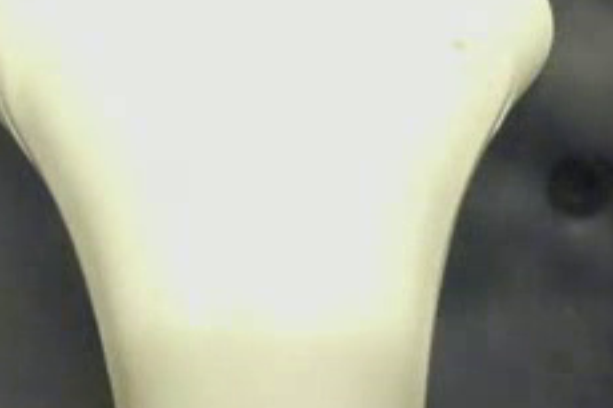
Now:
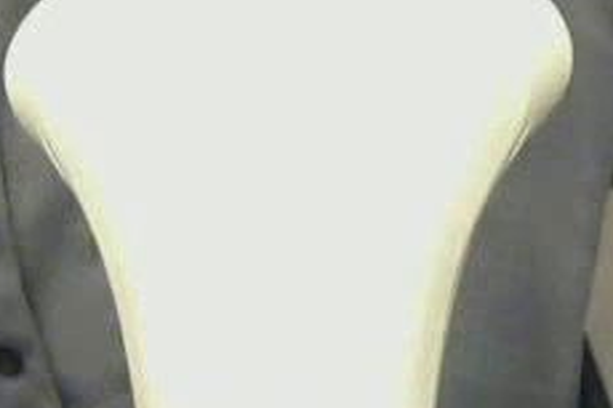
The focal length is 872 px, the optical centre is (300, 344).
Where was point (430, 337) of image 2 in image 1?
moved
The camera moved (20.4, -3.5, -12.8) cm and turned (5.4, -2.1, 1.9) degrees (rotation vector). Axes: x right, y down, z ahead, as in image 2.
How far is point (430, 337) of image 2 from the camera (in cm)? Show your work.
Same point in image 1: it moved, so can't triangulate
Depth by eye: about 11.7 cm
